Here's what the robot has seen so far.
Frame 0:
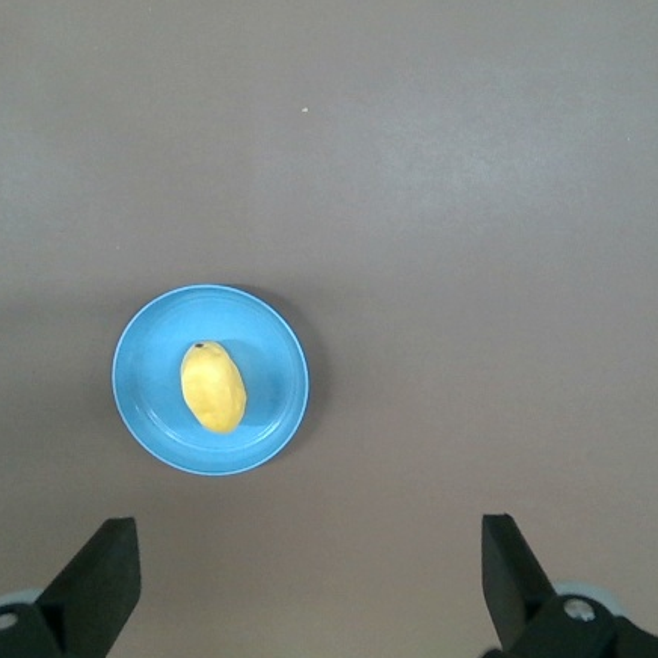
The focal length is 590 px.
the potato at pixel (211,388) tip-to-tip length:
8.7 centimeters
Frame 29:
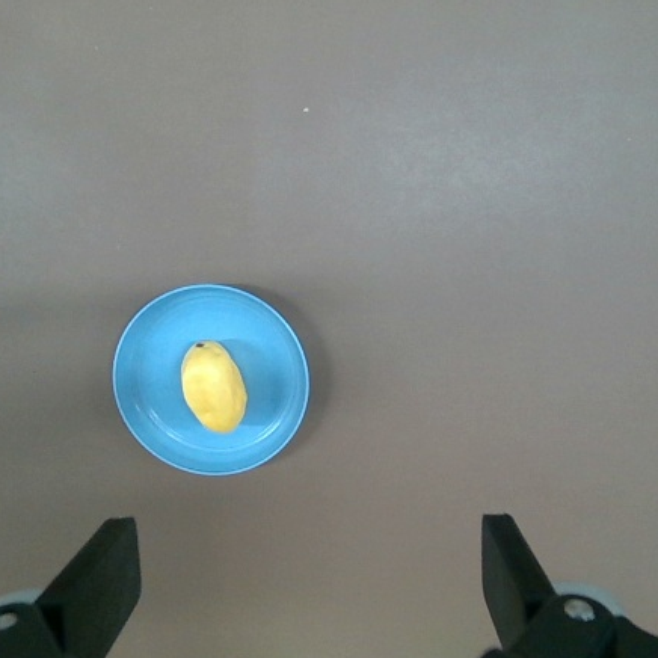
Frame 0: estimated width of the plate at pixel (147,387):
19.8 centimeters
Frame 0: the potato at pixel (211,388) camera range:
53.5 centimeters
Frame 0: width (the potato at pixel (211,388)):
5.6 centimeters
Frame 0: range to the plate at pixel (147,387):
59.9 centimeters
